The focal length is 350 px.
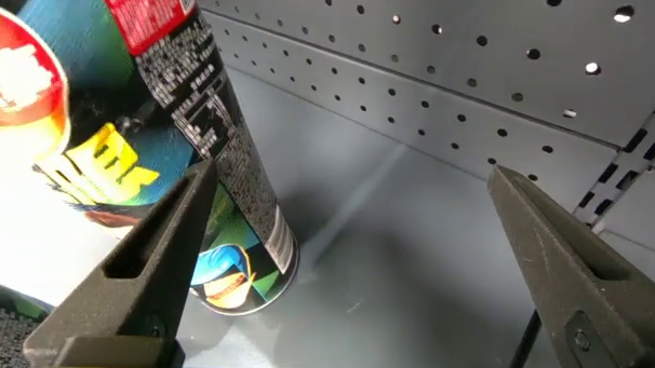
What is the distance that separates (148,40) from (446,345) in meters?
0.190

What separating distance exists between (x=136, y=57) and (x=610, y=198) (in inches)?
9.10

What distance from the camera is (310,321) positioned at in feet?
0.667

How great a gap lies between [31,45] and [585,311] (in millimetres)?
135

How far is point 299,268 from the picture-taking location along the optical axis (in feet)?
0.731

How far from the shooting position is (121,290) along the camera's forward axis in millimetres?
72

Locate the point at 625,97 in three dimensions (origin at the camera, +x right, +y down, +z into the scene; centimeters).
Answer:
(13.0, -3.8, 15.3)

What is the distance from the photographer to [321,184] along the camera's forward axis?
10.06 inches

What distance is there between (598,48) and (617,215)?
0.332 ft

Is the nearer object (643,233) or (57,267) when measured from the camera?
(643,233)

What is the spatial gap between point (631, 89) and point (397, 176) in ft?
0.439

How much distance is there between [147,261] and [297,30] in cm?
22.4

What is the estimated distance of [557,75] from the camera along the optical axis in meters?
0.164

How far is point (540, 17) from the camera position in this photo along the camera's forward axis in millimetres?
153

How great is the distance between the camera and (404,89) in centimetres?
23.0

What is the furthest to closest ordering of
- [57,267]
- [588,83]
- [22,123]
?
[57,267] > [588,83] > [22,123]

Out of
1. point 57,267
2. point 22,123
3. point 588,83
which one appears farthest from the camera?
point 57,267

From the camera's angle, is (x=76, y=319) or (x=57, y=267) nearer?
(x=76, y=319)

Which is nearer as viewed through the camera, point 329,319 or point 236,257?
point 236,257

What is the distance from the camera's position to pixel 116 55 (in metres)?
0.090

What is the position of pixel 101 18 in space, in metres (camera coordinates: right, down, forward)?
(-0.054, -0.040, 0.085)

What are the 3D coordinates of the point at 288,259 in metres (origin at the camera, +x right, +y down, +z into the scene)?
(-0.023, 0.044, 0.208)

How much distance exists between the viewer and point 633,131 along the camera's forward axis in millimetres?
160
